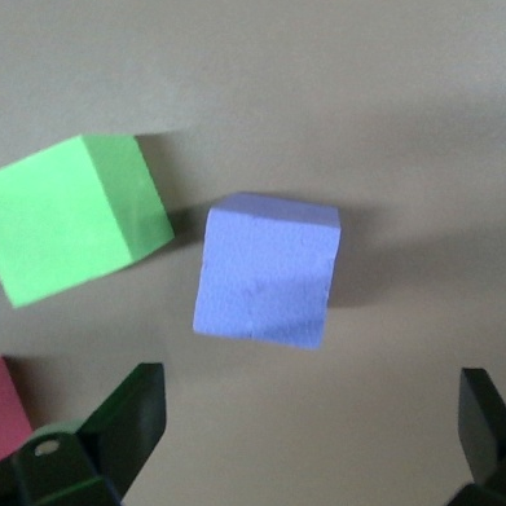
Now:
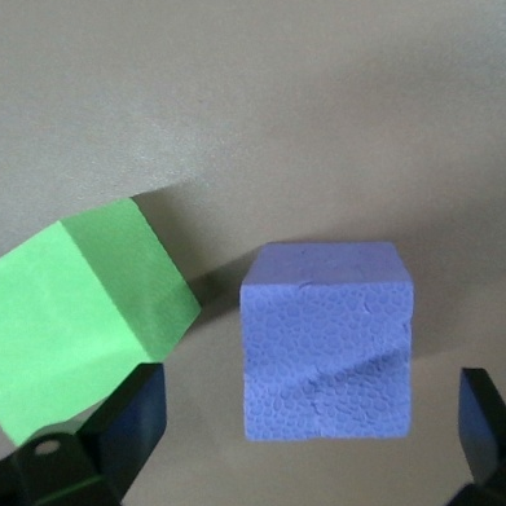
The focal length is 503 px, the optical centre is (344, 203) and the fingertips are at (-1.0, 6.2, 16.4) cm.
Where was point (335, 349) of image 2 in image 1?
[272, 271]
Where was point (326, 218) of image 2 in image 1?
[289, 182]
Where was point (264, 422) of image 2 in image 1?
[210, 318]
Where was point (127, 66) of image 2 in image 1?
[148, 29]
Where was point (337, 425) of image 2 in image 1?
[265, 331]
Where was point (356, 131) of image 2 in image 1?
[324, 115]
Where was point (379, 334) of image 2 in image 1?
[308, 265]
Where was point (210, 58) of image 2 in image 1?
[217, 35]
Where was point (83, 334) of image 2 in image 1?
[82, 227]
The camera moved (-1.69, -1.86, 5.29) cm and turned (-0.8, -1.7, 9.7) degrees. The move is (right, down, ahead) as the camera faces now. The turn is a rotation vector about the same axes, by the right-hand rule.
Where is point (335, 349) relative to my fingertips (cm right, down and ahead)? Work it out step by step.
Match in image 1: (272, 271)
Lens distortion: small
Without the rotation = (272, 271) rotated by (0.8, 1.7, -9.7) degrees = (299, 274)
Disparity in y = 274 - 349 = -75 px
Pixels from centre = 274 - 203 = 71 px
Depth = (focal length * move down - pixels from centre * move ahead) / disparity = (503 * (-1.86) - 71 * 5.29) / (-75) = (-935.58 - 375.59) / (-75) = -1311.17 / (-75) = 17.5 cm
Right of the camera = (x - centre x) * depth / focal length = (335 - 344) * 17.5 / 503 = -0.3 cm
Down from the camera = (y - centre y) * depth / focal length = (349 - 203) * 17.5 / 503 = 5.1 cm
From the fingertips = (right, down, depth) - fingertips = (-0.3, 5.1, 17.5) - (-1.0, 6.2, 16.4) = (0.7, -1.1, 1.1) cm
Between the fingers? maybe
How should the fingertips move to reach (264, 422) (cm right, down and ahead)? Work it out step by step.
Match in image 1: (210, 318)
Lens distortion: small
Without the rotation = (210, 318) rotated by (0.8, 1.7, -9.7) degrees = (247, 329)
Disparity in y = 329 - 422 = -93 px
Pixels from centre = 329 - 203 = 126 px
Depth = (focal length * move down - pixels from centre * move ahead) / disparity = (503 * (-1.86) - 126 * 5.29) / (-93) = (-935.58 - 666.54) / (-93) = -1602.12 / (-93) = 17.2 cm
Right of the camera = (x - centre x) * depth / focal length = (264 - 344) * 17.2 / 503 = -2.7 cm
Down from the camera = (y - centre y) * depth / focal length = (422 - 203) * 17.2 / 503 = 7.5 cm
From the fingertips = (right, down, depth) - fingertips = (-2.7, 7.5, 17.2) - (-1.0, 6.2, 16.4) = (-1.7, 1.3, 0.8) cm
Between the fingers? maybe
